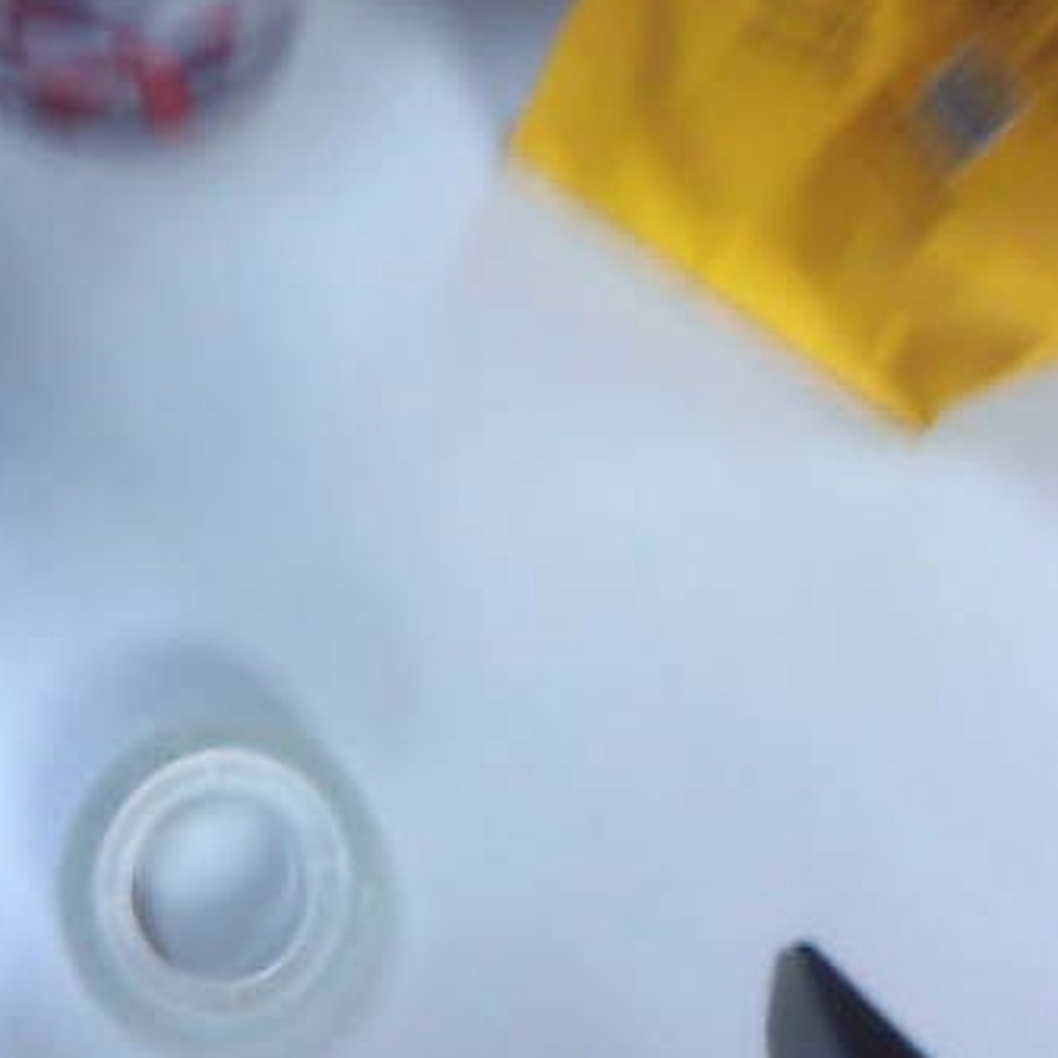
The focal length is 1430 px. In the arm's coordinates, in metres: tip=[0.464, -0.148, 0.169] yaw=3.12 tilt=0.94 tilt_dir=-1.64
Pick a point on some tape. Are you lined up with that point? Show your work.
Tape: pixel (228, 895)
Going straight down, the gripper lands at: (222, 1012)
Gap right in the picture ≈ 0.000 m
Gap up in the picture ≈ 0.016 m
Picture right, in the arm's axes = (cos(yaw), sin(yaw)) = (cos(3.12), sin(3.12)) = (-1.000, 0.022)
Picture up, in the arm's axes = (-sin(yaw), cos(yaw)) = (-0.022, -1.000)
Move = gap right · picture right + gap up · picture up = 0.000 · (-1.000, 0.022) + 0.016 · (-0.022, -1.000) = (0.000, -0.016) m
New position = tip + move = (0.464, -0.148) + (0.000, -0.016) = (0.464, -0.164) m
Distance to move = √(0.000² + (-0.016)²) = 0.016 m
Lined up (within 0.02 m)? 0.016 < 0.02, so yes
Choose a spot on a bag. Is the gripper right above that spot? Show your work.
Bag: pixel (964, 42)
Going straight down, the gripper lands at: (222, 1012)
Gap right in the picture ≈ 0.090 m
Gap up in the picture ≈ 0.118 m
Picture right, in the arm's axes = (cos(yaw), sin(yaw)) = (cos(3.12), sin(3.12)) = (-1.000, 0.022)
Picture up, in the arm's axes = (-sin(yaw), cos(yaw)) = (-0.022, -1.000)
Move = gap right · picture right + gap up · picture up = 0.090 · (-1.000, 0.022) + 0.118 · (-0.022, -1.000) = (-0.093, -0.116) m
New position = tip + move = (0.464, -0.148) + (-0.093, -0.116) = (0.371, -0.264) m
Distance to move = √((-0.093)² + (-0.116)²) = 0.149 m
Lined up (within 0.02 m)? 0.149 ≥ 0.02, so no
